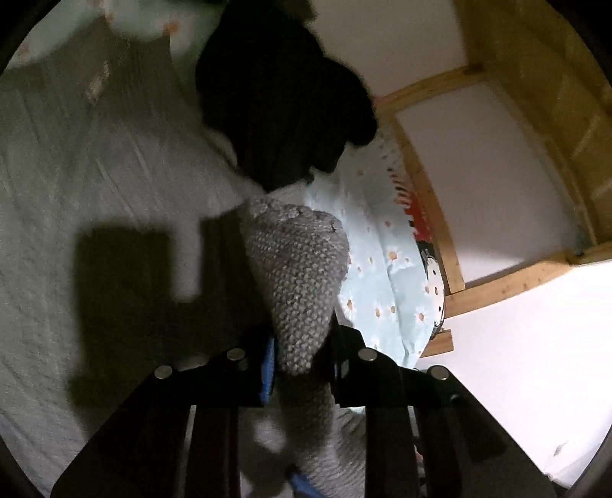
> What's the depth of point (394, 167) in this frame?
0.663 m
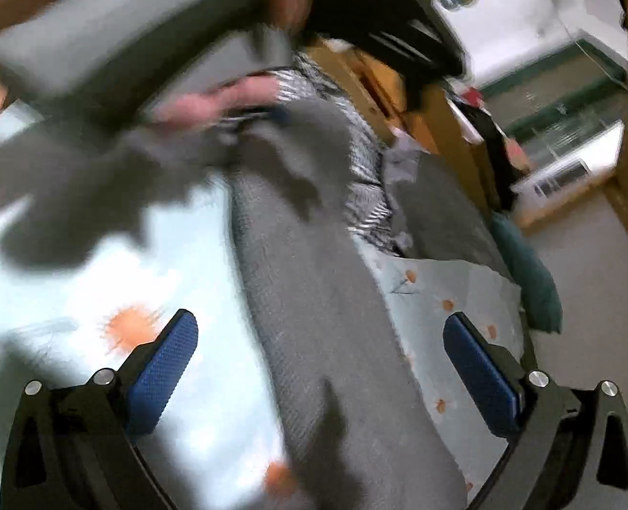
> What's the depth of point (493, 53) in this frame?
1.499 m
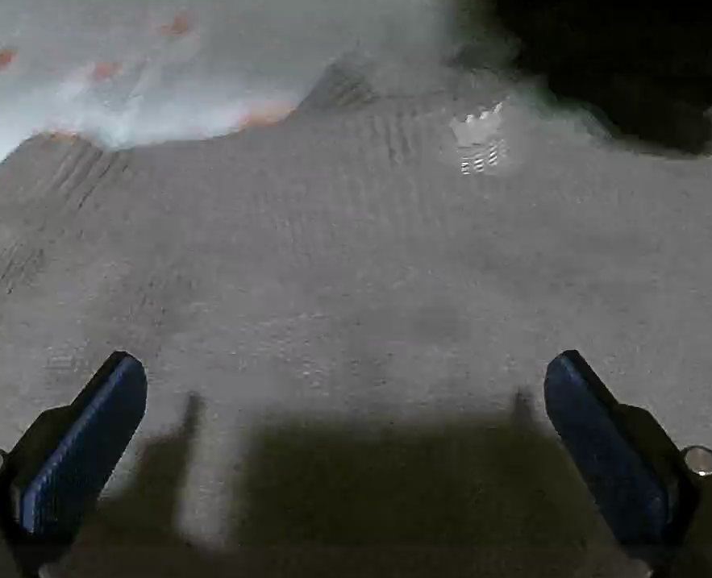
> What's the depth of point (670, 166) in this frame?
0.261 m
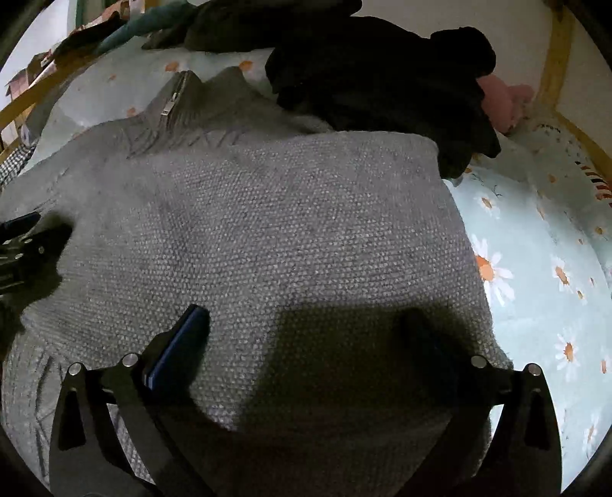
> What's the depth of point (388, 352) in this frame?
0.087 m
